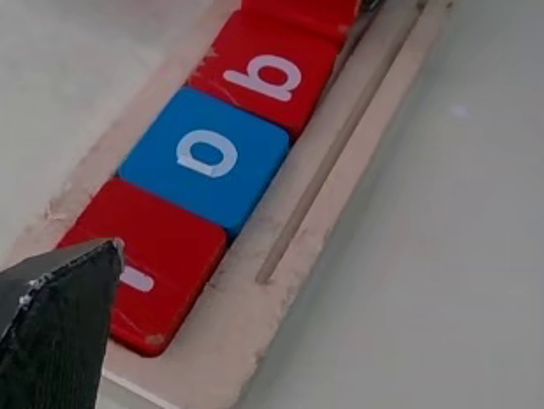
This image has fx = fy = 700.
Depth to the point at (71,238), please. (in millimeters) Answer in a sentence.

The range from the camera to the point at (71,238) is 153mm.

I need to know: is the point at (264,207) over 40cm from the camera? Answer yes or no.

no

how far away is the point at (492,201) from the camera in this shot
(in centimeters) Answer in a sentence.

The camera sees the point at (492,201) at a depth of 17.9cm.

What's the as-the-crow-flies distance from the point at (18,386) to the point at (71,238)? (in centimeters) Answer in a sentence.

The point at (71,238) lies at a distance from the point at (18,386) of about 8.7cm.

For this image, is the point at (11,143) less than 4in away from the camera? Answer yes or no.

no

